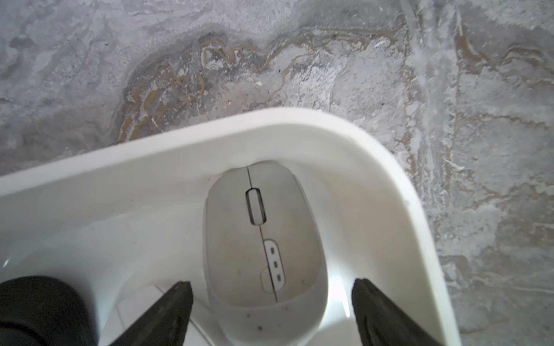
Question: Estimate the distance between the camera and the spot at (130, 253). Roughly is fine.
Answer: 123 millimetres

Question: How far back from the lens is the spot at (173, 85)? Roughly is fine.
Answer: 127 millimetres

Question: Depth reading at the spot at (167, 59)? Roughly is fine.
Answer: 127 millimetres

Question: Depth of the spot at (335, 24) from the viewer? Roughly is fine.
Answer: 135 millimetres

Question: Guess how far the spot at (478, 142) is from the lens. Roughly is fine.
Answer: 141 millimetres

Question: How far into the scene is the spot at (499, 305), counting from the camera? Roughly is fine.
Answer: 139 millimetres

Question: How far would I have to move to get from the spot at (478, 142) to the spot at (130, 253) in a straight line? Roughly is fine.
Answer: 250 millimetres

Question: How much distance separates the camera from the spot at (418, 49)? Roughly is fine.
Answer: 139 millimetres

